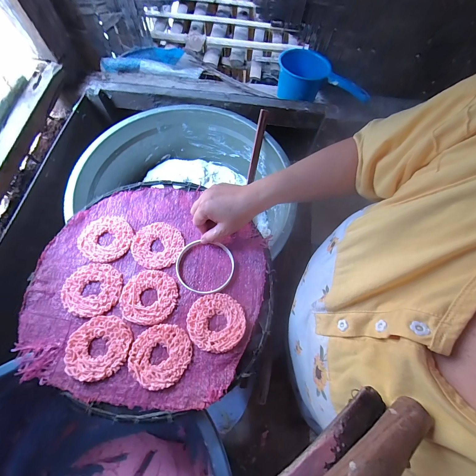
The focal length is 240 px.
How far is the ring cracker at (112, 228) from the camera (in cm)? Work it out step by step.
Endpoints: (77, 239), (132, 239)
Actual size ≈ 8.9 cm
Size in the image = 132 - 77 = 55 px
Distance from the camera = focal length · actual size / size in the image = 240 · 8.9 / 55 = 38.8 cm
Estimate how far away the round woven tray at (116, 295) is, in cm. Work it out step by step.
Endpoints: (24, 295), (270, 293)
Actual size ≈ 37.2 cm
Size in the image = √((270 - 24)² + (295 - 293)²) = 246 px
Distance from the camera = focal length · actual size / size in the image = 240 · 37.2 / 246 = 36.3 cm
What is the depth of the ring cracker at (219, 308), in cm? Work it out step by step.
Endpoints: (186, 323), (246, 323)
Actual size ≈ 8.5 cm
Size in the image = 246 - 186 = 60 px
Distance from the camera = focal length · actual size / size in the image = 240 · 8.5 / 60 = 34.0 cm
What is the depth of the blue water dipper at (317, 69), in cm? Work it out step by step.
Endpoints: (277, 89), (369, 96)
Actual size ≈ 22.7 cm
Size in the image = √((369 - 277)² + (96 - 89)²) = 92 px
Distance from the camera = focal length · actual size / size in the image = 240 · 22.7 / 92 = 59.2 cm
